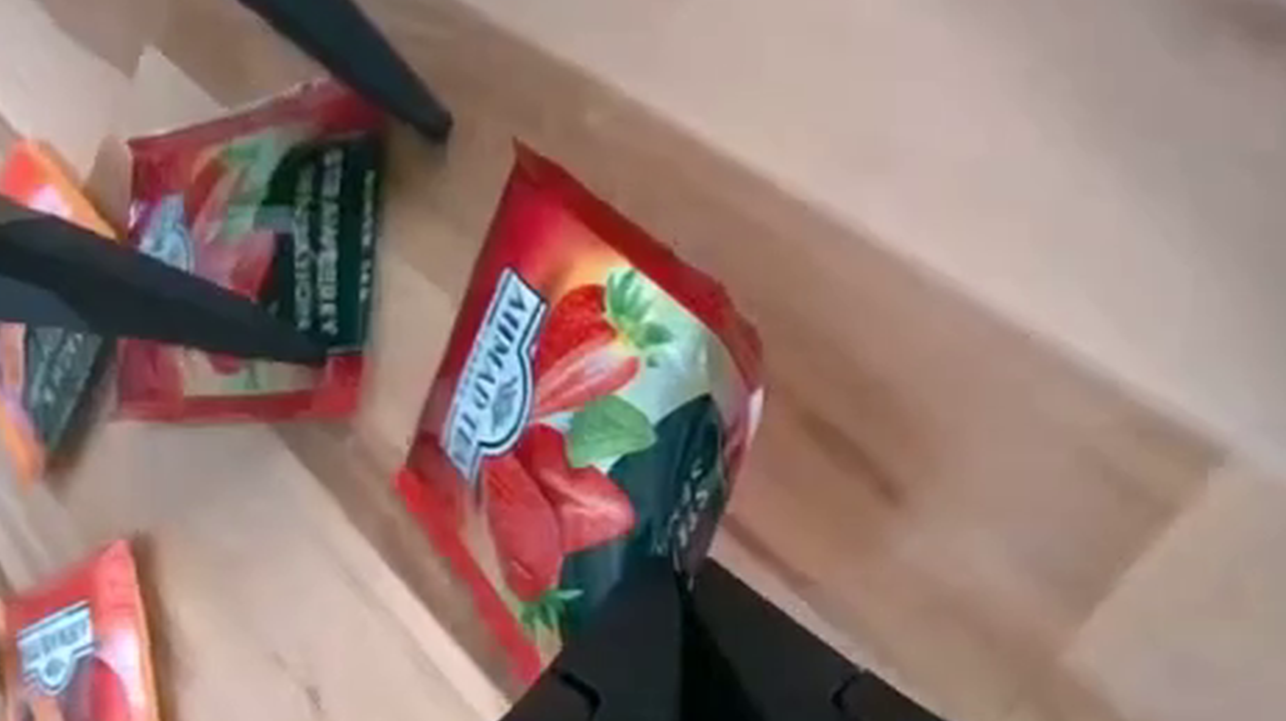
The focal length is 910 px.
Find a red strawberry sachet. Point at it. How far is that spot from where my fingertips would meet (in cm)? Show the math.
Where the fingertips would meet: pixel (688, 588), depth ≈ 10.9 cm
Red strawberry sachet: pixel (594, 402), depth ≈ 12.5 cm
Ahead = object depth - fingertip depth = 12.5 - 10.9 = 1.6 cm
Right of the fingertips ≈ -1.1 cm
Down from the fingertips ≈ -2.3 cm
Straight-line distance = √(ahead² + right² + down²) = √(1.6² + (-1.1)² + (-2.3)²) = 3.0 cm
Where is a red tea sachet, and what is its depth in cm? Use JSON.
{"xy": [73, 638], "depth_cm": 20.0}
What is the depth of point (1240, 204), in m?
0.10
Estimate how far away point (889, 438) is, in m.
0.12
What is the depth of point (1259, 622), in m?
0.09
